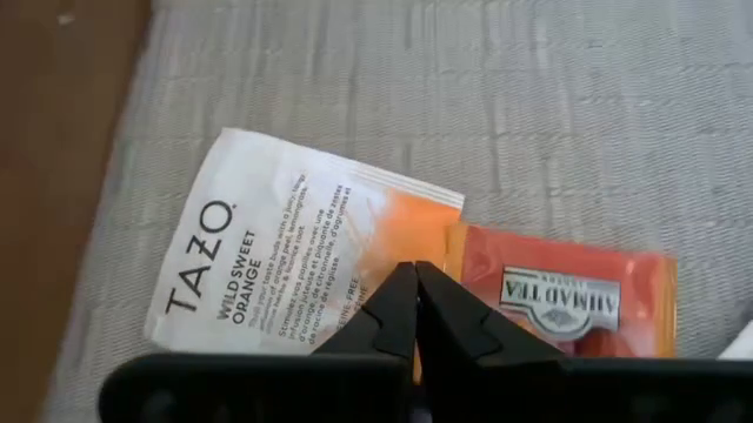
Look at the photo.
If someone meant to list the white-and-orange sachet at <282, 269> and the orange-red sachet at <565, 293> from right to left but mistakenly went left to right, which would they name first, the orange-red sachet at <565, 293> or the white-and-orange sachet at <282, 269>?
the white-and-orange sachet
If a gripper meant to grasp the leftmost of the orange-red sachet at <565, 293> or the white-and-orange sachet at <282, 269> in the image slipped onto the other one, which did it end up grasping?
the orange-red sachet
